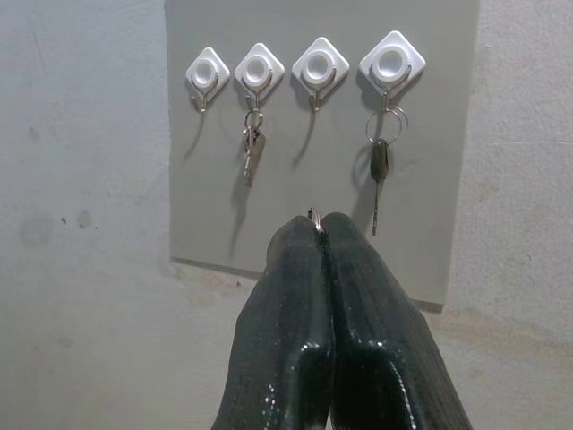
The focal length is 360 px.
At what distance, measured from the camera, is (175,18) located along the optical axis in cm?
37.3

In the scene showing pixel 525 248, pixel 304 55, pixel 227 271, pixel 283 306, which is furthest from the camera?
pixel 227 271

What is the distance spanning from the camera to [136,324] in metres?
0.46

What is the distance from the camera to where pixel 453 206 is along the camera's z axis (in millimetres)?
297

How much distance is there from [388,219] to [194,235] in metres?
0.21

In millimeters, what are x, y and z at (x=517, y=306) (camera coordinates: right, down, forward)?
(187, 78, 291)

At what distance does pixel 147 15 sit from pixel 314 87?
0.21 m

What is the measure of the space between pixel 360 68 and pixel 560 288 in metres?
0.24

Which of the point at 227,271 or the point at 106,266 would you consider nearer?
the point at 227,271

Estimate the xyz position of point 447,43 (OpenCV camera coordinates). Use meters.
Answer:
(0.125, -0.131, 0.281)

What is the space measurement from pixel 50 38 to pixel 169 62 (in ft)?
0.62

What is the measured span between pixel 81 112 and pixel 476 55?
432 mm

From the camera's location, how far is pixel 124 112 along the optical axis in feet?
1.37

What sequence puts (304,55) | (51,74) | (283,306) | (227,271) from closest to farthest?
(283,306) → (304,55) → (227,271) → (51,74)

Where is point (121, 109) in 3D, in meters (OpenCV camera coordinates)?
(-0.193, -0.117, 0.418)

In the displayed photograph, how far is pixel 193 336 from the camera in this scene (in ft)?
1.39

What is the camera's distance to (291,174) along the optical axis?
1.129ft

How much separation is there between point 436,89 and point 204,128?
0.734 feet

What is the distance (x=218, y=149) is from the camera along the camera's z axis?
1.222 feet

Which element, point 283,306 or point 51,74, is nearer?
point 283,306

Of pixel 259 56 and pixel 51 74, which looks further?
pixel 51 74

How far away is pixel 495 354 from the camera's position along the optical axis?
302mm

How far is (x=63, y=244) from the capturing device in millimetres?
489
